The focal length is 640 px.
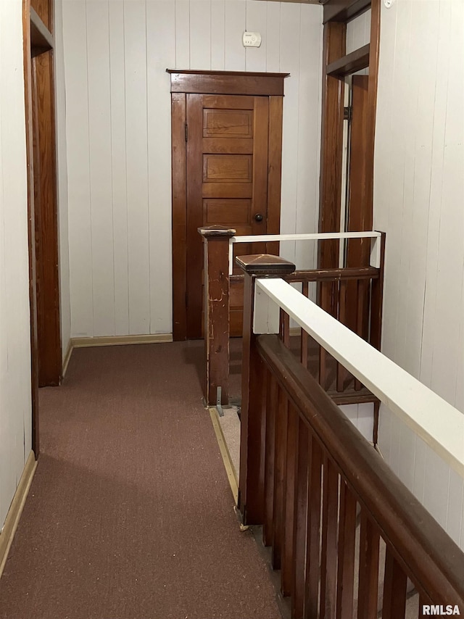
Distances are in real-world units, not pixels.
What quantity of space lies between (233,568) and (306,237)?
2.08m

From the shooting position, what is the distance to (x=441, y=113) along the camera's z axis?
311 centimetres

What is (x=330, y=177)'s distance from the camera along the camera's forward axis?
16.3 feet

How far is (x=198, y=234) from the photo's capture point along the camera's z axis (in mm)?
4949

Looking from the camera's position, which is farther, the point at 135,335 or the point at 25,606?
the point at 135,335

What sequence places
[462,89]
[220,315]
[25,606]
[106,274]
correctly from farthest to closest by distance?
[106,274], [220,315], [462,89], [25,606]

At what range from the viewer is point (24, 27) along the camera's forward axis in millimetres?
2654

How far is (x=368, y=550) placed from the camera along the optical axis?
3.89ft

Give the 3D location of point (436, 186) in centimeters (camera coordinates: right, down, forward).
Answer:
(101, -61, 318)

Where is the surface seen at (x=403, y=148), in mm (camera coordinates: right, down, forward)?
(938, -883, 3514)

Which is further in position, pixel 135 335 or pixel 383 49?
pixel 135 335

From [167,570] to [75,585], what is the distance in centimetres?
30

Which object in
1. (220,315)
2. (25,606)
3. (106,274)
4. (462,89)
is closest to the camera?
(25,606)

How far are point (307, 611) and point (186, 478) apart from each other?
1.10m

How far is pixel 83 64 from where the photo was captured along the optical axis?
4582 millimetres

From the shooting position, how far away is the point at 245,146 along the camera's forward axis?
4.91m

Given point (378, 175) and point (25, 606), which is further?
point (378, 175)

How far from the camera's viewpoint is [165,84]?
4730 millimetres

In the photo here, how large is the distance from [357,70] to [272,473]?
11.4 ft

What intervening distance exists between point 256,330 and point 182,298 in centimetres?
296

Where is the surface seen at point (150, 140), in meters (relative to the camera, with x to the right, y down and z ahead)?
(-0.61, -1.26, 4.79)

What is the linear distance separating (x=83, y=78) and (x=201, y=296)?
5.96ft

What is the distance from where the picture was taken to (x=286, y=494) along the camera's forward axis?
1.87 meters
